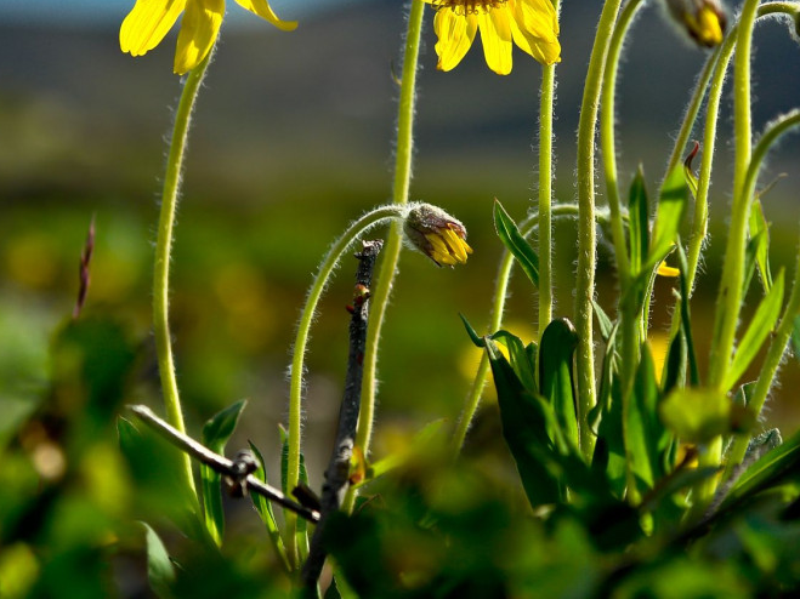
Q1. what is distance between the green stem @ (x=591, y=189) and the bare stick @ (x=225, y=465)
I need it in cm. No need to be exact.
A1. 8 cm

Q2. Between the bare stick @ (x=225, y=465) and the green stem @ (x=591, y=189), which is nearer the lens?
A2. the bare stick

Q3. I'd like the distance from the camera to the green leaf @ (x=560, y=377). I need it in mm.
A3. 235 mm

